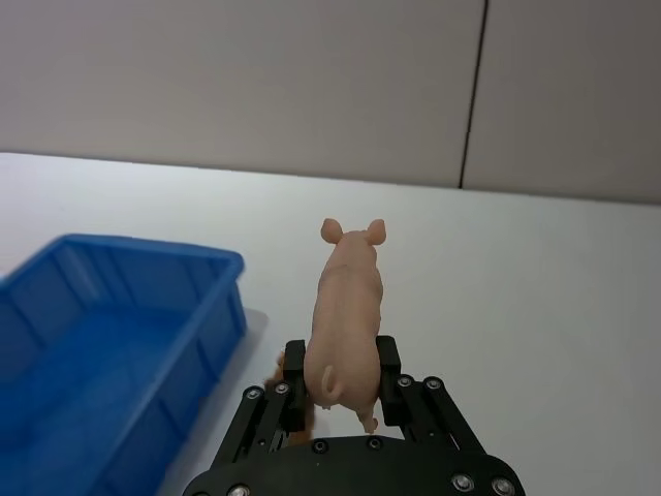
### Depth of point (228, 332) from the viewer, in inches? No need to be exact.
13 inches

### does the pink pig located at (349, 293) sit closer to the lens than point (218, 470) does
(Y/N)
N

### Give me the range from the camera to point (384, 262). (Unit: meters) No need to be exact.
0.41 meters

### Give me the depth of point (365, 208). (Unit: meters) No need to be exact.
0.49 meters

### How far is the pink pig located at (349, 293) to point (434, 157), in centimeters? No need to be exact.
38 centimeters

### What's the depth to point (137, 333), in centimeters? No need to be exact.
35 centimeters

